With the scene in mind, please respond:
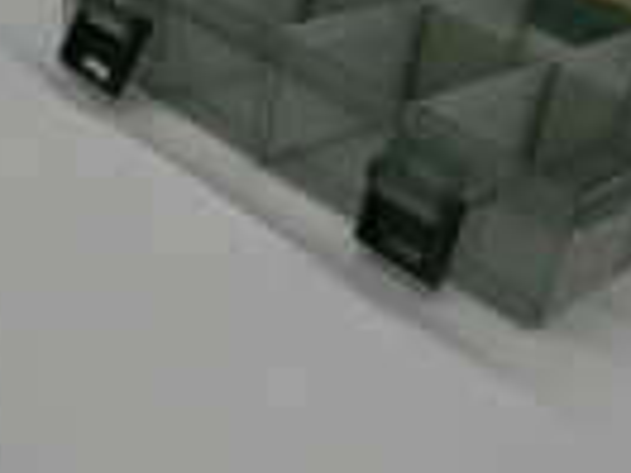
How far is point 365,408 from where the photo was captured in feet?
0.726

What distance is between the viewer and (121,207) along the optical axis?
274 millimetres

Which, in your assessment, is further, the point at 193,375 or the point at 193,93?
the point at 193,93

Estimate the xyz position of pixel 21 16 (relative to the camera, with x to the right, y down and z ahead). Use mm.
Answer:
(-99, -74, 368)

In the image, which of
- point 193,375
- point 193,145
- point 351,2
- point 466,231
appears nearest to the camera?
point 193,375

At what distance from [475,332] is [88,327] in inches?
3.56

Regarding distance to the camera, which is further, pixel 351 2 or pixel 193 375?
pixel 351 2

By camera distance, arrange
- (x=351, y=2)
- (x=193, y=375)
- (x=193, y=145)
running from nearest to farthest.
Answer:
1. (x=193, y=375)
2. (x=193, y=145)
3. (x=351, y=2)

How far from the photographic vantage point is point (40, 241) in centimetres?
25.6

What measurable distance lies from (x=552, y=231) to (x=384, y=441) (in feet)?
0.209

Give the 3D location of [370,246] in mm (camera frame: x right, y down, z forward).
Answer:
(14, 3, 265)

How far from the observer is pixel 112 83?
0.313 metres

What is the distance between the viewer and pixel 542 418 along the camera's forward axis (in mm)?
227

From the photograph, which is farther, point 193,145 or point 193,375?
point 193,145

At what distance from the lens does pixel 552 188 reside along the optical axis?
0.758ft

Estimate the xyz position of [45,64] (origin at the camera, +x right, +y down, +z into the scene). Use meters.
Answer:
(-0.084, -0.054, 0.339)

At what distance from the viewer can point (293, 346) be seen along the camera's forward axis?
0.236 meters

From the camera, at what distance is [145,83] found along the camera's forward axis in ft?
1.071

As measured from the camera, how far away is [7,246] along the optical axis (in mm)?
253

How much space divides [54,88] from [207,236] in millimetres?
89

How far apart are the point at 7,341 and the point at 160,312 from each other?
0.034 m

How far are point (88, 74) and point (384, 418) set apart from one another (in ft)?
0.514

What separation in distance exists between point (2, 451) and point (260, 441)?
49mm
